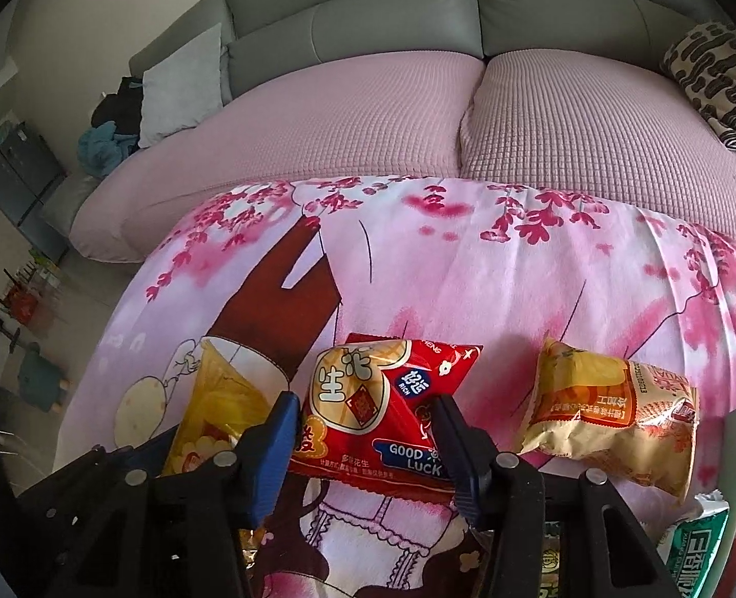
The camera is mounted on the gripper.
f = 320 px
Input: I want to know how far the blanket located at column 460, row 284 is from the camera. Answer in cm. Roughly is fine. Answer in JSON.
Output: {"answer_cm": 17}
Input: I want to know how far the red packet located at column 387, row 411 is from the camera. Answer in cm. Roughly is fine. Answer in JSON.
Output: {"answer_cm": 10}
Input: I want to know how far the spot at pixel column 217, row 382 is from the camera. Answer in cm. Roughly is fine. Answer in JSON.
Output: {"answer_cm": 12}
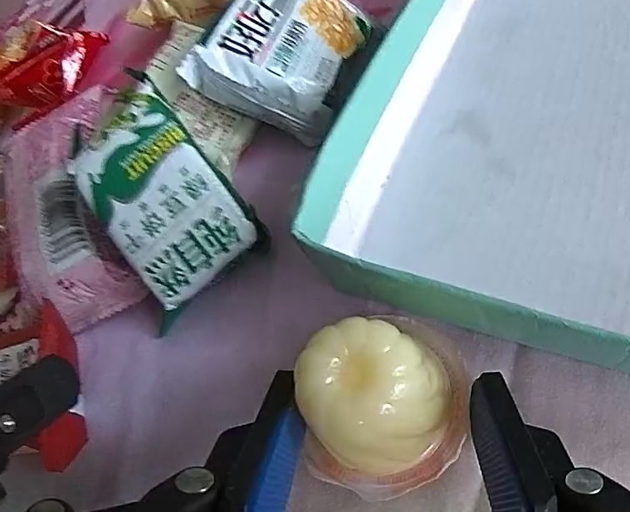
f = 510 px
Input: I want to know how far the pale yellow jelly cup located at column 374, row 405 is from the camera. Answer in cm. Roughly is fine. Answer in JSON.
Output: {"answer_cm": 10}
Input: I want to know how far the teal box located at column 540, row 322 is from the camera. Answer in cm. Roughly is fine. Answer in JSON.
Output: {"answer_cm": 11}
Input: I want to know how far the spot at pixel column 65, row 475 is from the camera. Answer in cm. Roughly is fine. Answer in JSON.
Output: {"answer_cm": 16}
